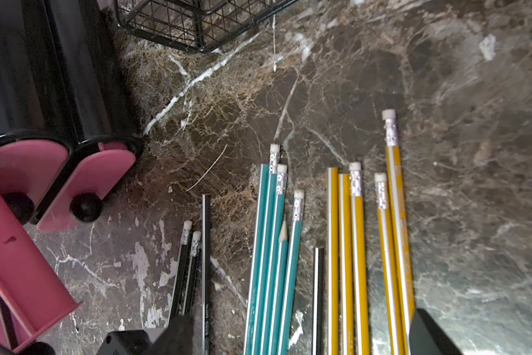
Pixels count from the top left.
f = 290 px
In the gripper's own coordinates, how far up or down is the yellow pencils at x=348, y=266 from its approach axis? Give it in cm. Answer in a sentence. For the arm to point straight at the yellow pencils at x=348, y=266, its up/down shift in the gripper frame is 4.6 cm down.
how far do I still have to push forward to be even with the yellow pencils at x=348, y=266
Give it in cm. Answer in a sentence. The yellow pencils at x=348, y=266 lies ahead of the gripper tips, along the gripper axis, by 7.6 cm.
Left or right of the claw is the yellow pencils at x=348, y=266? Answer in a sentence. To bring the tool in line with the yellow pencils at x=348, y=266, nudge it right.
